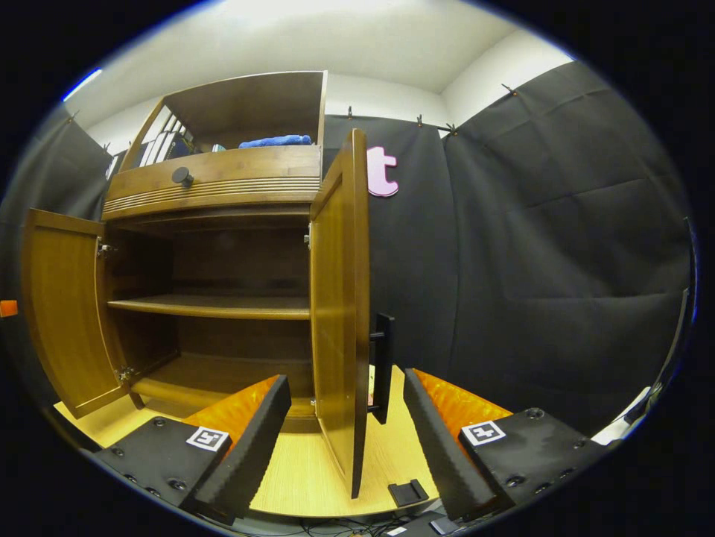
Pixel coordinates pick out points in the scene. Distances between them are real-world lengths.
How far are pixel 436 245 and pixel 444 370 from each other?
2.224 feet

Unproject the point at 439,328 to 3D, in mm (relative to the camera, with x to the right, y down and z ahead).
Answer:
(381, 311, 1027)

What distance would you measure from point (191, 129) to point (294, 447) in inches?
51.23

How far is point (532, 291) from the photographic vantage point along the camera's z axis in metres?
0.68

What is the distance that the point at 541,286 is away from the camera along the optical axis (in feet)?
2.12

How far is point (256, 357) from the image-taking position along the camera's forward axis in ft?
2.37

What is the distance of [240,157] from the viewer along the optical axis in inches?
16.09

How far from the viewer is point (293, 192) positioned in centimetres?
42.0

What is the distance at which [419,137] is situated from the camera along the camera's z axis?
109.3 centimetres

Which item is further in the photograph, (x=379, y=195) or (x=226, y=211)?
(x=379, y=195)

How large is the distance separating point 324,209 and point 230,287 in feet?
1.88

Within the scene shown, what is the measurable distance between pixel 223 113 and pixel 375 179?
2.458 feet

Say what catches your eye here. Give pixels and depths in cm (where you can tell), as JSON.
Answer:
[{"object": "blue cloth", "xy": [276, 141], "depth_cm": 46.1}, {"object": "light wooden table", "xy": [302, 476]}]

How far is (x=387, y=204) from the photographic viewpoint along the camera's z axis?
1.03 meters

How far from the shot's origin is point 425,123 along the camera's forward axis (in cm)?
111.5

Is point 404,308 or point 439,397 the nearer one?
point 439,397

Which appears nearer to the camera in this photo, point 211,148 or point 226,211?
point 226,211

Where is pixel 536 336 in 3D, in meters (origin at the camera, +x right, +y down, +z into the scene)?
(0.634, 0.262, 0.631)
